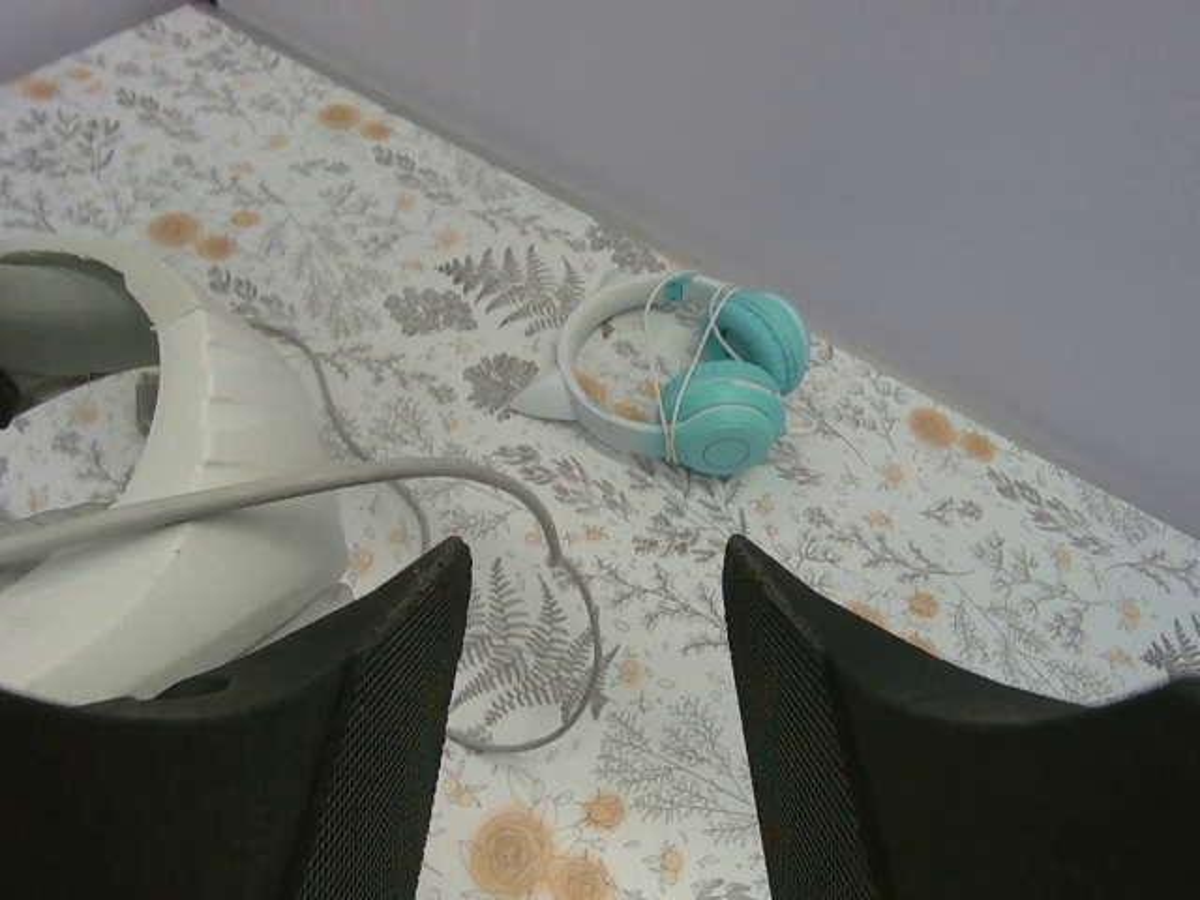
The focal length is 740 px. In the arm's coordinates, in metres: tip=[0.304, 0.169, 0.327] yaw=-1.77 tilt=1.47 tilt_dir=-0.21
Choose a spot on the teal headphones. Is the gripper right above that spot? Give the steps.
Teal headphones: at (694, 375)
Spot straight below the gripper: (518, 810)
Gap right in the image ≈ 0.098 m
Gap up in the image ≈ 0.262 m
Image right, in the arm's axes = (cos(yaw), sin(yaw)) = (cos(-1.77), sin(-1.77)) = (-0.198, -0.980)
Image up, in the arm's axes = (-sin(yaw), cos(yaw)) = (0.980, -0.198)
Move = gap right × image right + gap up × image up = 0.098 × (-0.198, -0.980) + 0.262 × (0.980, -0.198) = (0.237, -0.148) m
Goal = tip + move = (0.304, 0.169) + (0.237, -0.148) = (0.541, 0.021) m
Distance to move = √(0.237² + (-0.148)²) = 0.279 m
Lined up (within 0.02 m)? 0.279 ≥ 0.02, so no
